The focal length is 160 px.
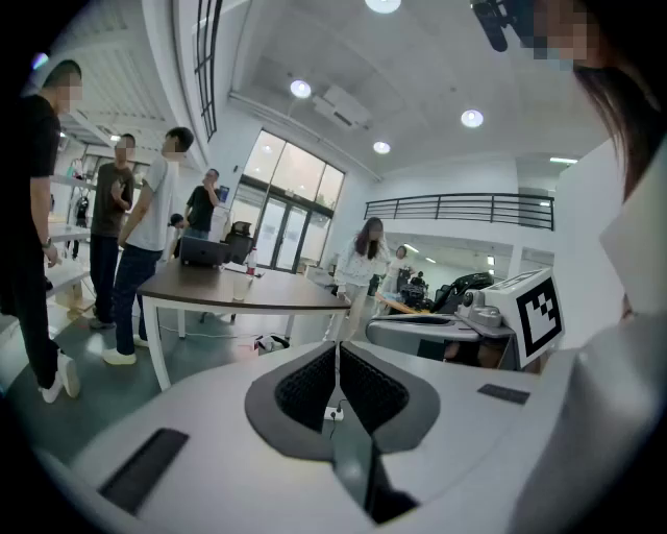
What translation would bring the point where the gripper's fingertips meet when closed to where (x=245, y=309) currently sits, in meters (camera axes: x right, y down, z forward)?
(-0.441, 0.158, 0.570)

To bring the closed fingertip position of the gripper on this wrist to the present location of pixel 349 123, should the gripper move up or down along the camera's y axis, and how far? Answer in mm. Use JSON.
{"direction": "up", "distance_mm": 3807}

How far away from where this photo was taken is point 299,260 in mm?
5371

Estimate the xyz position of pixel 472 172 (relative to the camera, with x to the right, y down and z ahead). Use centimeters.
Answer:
(374.0, -253.8, 314.4)

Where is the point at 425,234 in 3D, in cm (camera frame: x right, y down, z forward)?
(258.7, -89.5, 416.2)

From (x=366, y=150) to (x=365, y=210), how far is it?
2282 mm

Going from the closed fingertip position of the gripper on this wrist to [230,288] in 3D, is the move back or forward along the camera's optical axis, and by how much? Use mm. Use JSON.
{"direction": "forward", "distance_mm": 662}

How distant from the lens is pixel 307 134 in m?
4.147

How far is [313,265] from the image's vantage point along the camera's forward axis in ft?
18.463

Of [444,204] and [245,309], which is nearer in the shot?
[245,309]

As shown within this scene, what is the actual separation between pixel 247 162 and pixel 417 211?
17.491 feet

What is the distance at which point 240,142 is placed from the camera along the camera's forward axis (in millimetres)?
3345

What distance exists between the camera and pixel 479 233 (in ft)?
10.003

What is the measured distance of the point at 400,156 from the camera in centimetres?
464.6

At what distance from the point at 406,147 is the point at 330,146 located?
2.530 meters

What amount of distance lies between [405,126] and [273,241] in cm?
535.0

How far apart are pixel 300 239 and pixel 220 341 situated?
4.331 m

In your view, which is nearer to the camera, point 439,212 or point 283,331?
point 283,331

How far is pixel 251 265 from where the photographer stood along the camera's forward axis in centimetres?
102.1

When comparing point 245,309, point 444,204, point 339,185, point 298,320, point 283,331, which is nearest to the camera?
point 245,309

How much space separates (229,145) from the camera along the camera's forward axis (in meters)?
3.205

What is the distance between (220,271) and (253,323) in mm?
1089

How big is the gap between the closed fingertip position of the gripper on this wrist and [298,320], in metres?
2.601

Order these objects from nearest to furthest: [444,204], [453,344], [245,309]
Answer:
1. [453,344]
2. [245,309]
3. [444,204]

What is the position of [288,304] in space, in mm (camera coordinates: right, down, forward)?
(-261, 213, 827)

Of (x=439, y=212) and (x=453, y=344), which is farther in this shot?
(x=439, y=212)

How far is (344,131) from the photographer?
4462mm
